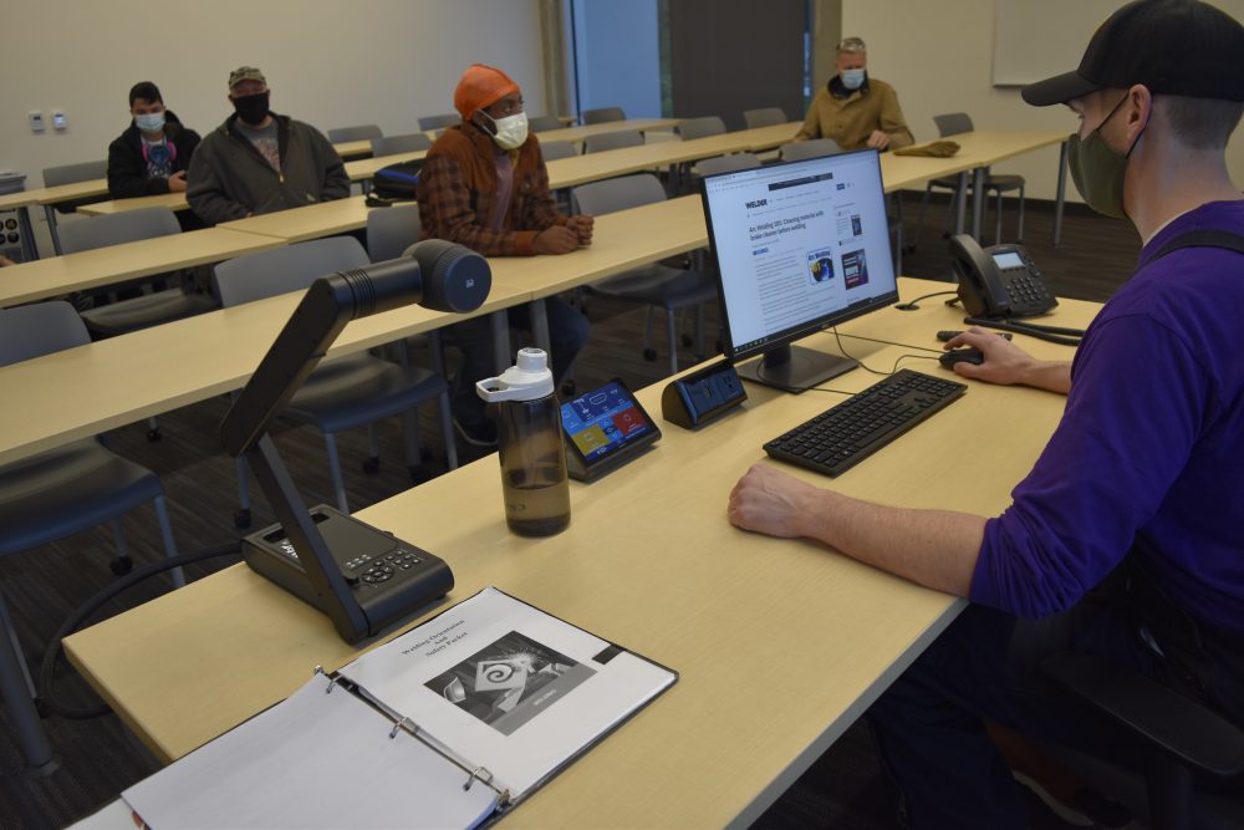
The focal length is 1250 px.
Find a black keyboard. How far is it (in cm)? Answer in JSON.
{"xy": [865, 421], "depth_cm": 199.3}
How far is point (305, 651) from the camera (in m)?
1.527
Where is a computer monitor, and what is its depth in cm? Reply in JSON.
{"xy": [796, 259], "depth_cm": 210.3}
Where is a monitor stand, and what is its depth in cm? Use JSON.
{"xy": [795, 368], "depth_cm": 224.0}
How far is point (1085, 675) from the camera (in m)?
1.531
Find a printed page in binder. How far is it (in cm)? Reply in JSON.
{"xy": [506, 686], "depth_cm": 144.4}
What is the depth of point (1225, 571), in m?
1.560
